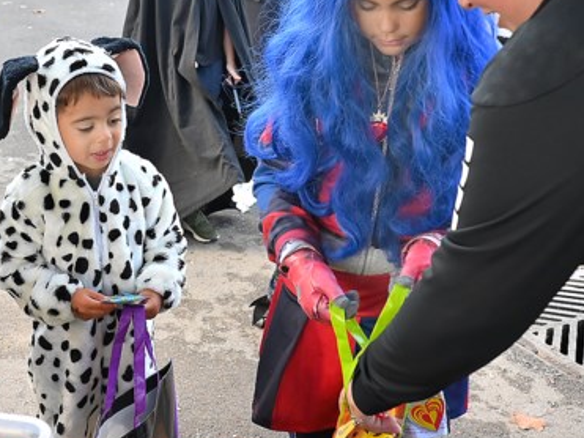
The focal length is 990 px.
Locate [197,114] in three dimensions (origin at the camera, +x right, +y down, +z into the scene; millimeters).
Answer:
(-439, -487, 4613)

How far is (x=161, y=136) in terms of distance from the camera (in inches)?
186

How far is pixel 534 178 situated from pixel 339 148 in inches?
36.7

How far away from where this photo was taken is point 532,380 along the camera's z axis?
155 inches

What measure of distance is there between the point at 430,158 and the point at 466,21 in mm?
317

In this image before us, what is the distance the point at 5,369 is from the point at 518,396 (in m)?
1.85

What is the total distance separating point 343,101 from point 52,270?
77cm

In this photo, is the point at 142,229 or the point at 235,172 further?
the point at 235,172

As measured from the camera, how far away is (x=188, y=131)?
4.64 meters

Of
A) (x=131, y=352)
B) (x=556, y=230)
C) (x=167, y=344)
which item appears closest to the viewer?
(x=556, y=230)

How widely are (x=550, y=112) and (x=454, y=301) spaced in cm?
32

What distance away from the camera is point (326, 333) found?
226 cm

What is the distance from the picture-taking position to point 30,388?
11.5 ft

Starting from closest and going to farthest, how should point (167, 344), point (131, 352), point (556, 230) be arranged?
1. point (556, 230)
2. point (131, 352)
3. point (167, 344)

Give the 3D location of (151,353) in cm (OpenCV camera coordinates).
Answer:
(-31, 29, 218)

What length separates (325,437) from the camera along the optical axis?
8.12 ft

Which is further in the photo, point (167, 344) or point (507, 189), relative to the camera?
point (167, 344)

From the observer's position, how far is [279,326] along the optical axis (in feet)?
7.51

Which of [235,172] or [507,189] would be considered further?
[235,172]

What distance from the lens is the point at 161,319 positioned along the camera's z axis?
4061 millimetres

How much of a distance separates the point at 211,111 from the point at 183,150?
237 millimetres

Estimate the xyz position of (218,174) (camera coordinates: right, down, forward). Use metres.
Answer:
(-0.34, -0.21, 4.60)

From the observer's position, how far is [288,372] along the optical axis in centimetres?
228
